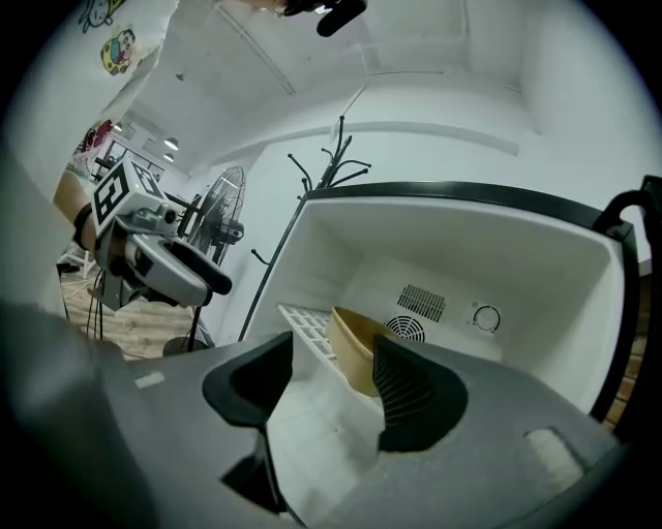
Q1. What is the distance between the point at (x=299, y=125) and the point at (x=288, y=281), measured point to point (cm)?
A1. 170.3 centimetres.

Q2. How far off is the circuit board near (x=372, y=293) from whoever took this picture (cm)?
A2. Not in frame.

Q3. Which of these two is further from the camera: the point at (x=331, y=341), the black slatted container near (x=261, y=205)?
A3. Not in the image.

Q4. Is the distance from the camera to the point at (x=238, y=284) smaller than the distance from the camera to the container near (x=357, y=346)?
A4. No.

